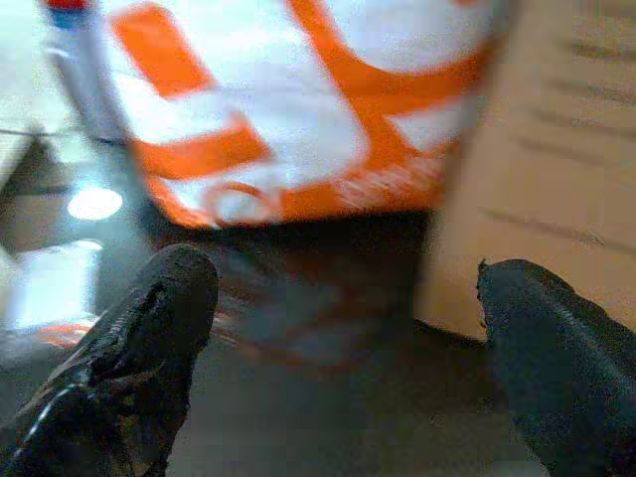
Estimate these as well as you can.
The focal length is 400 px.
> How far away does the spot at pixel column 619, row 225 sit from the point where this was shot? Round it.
19 cm.
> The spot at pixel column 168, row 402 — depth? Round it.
7 cm.
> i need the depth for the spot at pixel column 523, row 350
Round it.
8 cm.
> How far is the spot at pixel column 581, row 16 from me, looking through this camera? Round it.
14 cm.
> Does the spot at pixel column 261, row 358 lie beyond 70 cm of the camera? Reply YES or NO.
NO.
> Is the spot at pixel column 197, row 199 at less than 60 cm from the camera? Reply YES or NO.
YES.
